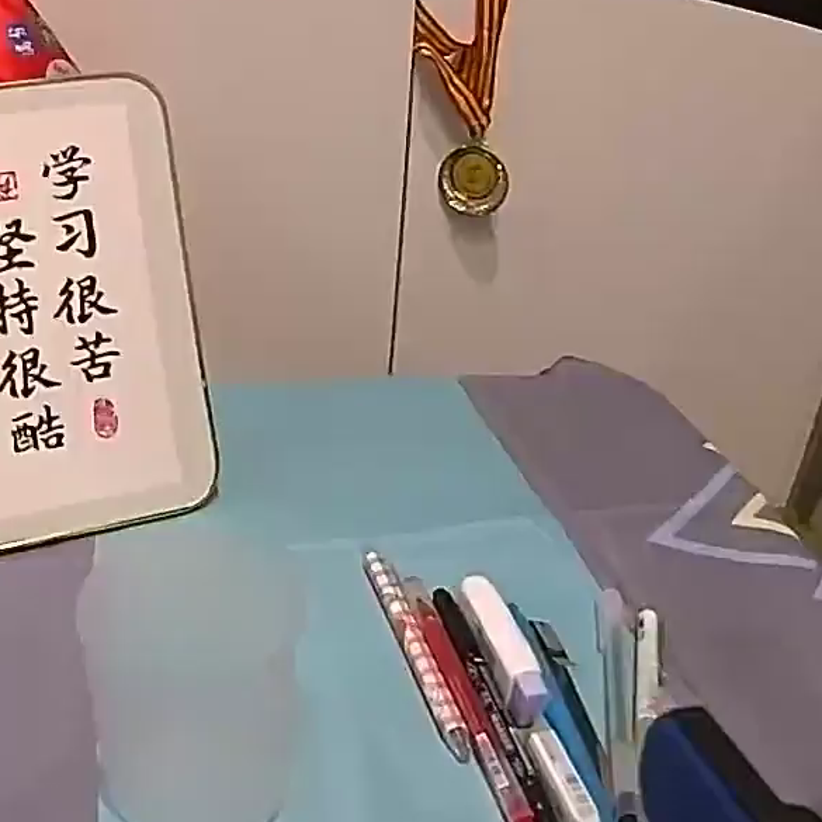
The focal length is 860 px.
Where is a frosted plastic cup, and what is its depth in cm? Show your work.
Location: (190, 685)
Opposite edges: (89, 695), (296, 665)
Apparent span = √((296 - 89)² + (695 - 665)²) = 209 px
Physical span ≈ 6.5 cm
Depth = focal length × physical span / apparent span = 860 × 6.5 / 209 = 26.7 cm
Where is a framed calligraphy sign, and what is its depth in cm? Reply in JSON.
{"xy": [14, 319], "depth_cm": 42.2}
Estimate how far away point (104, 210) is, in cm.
43.5
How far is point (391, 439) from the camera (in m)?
0.548
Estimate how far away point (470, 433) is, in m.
0.556
